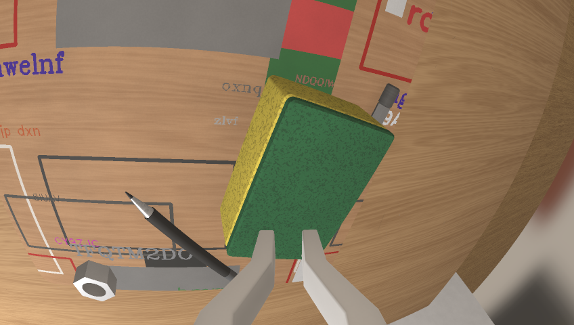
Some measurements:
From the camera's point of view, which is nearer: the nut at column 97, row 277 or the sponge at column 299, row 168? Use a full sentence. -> In this photo, of the nut at column 97, row 277 and the sponge at column 299, row 168, the one closer to the camera is the sponge.
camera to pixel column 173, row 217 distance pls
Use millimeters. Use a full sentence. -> The distance from the camera to pixel column 173, row 217 is 172 mm.
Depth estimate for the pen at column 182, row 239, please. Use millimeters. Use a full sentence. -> Looking through the camera, the pen at column 182, row 239 is about 174 mm away.
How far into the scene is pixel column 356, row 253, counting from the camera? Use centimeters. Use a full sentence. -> From the lens, pixel column 356, row 253 is about 26.0 cm away.
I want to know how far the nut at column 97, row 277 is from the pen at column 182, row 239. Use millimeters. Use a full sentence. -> The pen at column 182, row 239 lies at a distance from the nut at column 97, row 277 of about 83 mm.
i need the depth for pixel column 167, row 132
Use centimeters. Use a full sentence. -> Relative to the camera, pixel column 167, row 132 sits at a depth of 14.0 cm.
